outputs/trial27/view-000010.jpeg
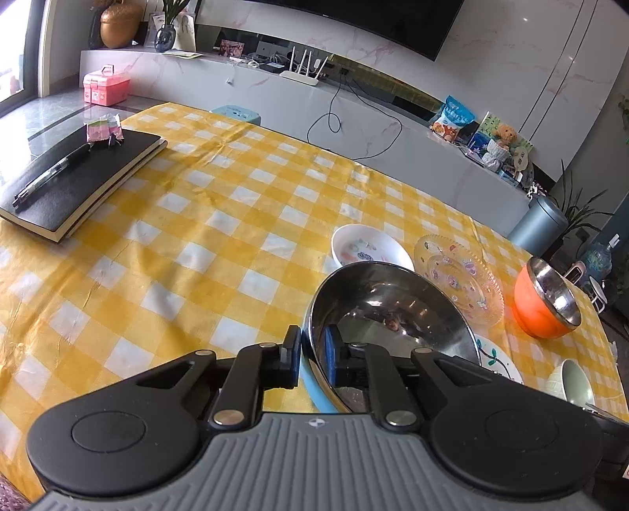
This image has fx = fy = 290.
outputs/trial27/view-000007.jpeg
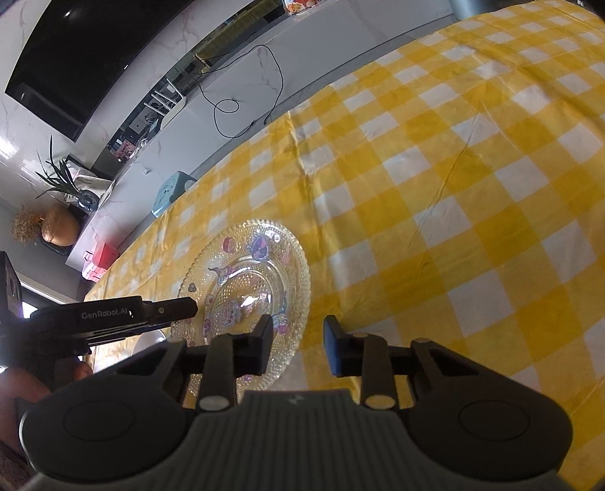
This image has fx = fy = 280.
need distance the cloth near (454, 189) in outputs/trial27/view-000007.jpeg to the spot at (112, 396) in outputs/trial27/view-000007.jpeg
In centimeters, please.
19.3 cm.
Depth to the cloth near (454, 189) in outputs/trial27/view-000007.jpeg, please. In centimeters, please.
15.6 cm.
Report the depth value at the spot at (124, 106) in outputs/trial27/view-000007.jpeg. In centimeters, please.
123.2 cm.
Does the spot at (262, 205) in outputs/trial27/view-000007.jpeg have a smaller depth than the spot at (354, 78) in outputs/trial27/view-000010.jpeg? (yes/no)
Yes.
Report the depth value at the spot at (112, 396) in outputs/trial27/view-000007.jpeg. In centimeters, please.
5.1 cm.
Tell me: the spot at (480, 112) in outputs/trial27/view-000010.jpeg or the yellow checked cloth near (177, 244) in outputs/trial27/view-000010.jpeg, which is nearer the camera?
The yellow checked cloth near (177, 244) in outputs/trial27/view-000010.jpeg.
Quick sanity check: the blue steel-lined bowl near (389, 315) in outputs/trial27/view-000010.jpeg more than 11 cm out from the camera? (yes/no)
Yes.
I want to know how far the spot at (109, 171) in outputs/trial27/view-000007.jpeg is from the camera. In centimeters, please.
157.4 cm.
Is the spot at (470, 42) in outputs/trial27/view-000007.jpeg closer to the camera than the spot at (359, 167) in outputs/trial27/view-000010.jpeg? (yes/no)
Yes.
